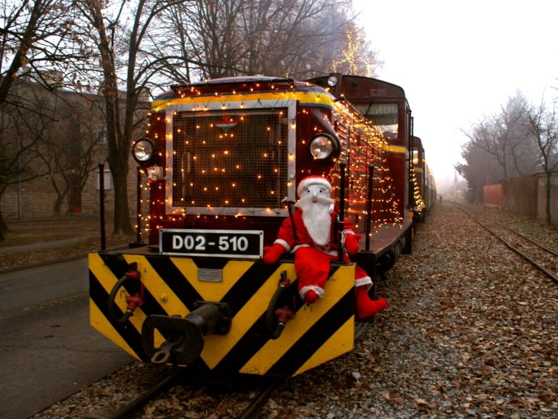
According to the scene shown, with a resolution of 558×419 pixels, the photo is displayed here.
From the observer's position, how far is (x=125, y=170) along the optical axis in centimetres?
1531

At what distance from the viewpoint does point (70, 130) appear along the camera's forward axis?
26.6m

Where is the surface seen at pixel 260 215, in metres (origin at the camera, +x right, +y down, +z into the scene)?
(-0.16, 0.05, 4.20)

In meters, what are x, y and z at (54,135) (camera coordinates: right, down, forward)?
(-12.17, -4.03, 26.07)

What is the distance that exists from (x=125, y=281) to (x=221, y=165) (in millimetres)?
1334

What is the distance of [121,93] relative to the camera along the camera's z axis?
527 inches

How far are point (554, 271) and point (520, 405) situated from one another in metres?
6.28

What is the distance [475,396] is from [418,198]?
36.0 ft

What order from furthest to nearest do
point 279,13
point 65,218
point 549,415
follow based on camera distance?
point 65,218 → point 279,13 → point 549,415

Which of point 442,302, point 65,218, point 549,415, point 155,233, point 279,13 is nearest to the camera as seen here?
point 549,415

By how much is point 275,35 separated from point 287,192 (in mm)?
15804

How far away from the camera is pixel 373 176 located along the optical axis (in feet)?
21.2

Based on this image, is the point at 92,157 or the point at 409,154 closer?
the point at 409,154

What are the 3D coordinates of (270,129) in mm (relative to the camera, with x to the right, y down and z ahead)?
(-78, -700, 4178)

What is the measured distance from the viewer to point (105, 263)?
3.82 meters

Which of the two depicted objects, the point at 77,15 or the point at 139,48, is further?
the point at 139,48

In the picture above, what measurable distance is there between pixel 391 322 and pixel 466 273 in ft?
12.2

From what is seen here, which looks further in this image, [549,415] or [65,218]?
[65,218]

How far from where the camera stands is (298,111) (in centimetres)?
410

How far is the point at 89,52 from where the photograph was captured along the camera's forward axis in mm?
9514

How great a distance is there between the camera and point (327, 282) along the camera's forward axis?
336cm

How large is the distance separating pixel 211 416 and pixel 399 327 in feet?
9.04

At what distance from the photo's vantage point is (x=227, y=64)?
54.3ft
